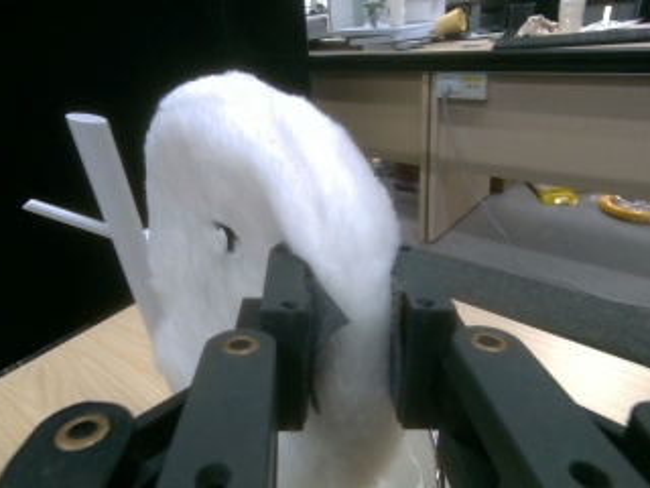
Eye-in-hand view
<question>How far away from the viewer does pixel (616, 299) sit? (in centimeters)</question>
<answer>about 140.2 centimeters</answer>
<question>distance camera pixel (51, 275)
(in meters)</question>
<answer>about 1.033 meters</answer>
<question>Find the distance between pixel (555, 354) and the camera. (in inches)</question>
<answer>about 16.0 inches</answer>
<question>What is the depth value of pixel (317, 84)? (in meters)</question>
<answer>about 1.946 meters</answer>
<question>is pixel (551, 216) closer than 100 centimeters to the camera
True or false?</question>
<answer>false</answer>
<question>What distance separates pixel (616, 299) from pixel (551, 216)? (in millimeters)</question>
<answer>about 579 millimeters</answer>
